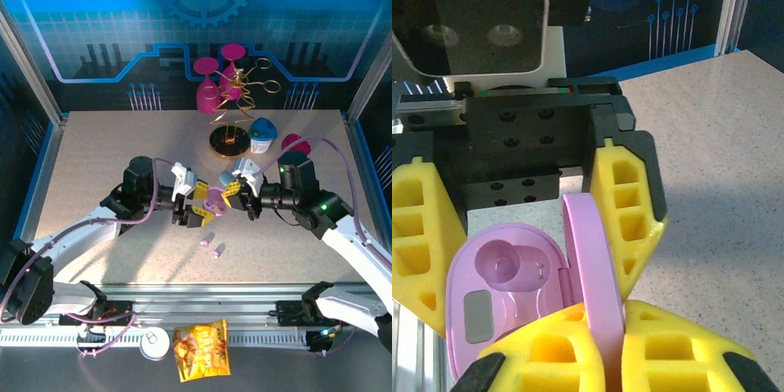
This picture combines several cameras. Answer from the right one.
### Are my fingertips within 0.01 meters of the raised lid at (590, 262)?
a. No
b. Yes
a

